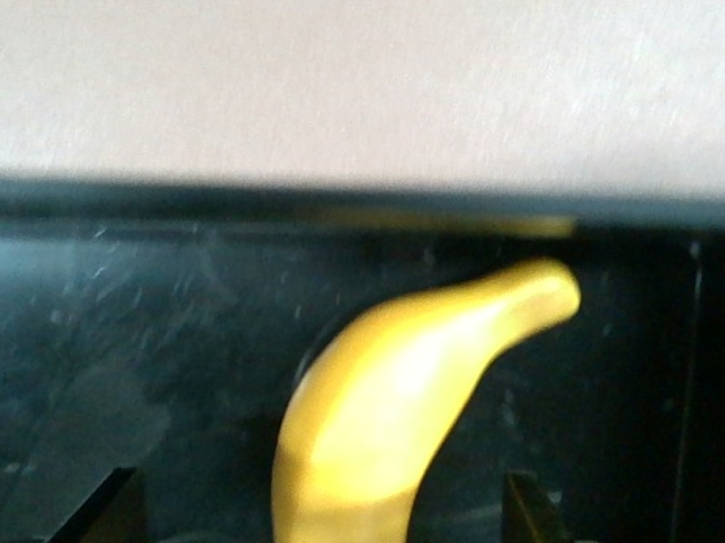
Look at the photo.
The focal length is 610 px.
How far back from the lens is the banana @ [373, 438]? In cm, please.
14.2 cm
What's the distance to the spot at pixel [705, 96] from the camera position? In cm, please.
17.4 cm
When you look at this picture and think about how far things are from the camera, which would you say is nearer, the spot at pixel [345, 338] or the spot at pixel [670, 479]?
the spot at pixel [345, 338]
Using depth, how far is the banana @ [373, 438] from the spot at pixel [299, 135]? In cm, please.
8.5 cm
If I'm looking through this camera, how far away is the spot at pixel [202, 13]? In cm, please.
16.6 cm
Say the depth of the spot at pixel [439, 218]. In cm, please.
12.1 cm
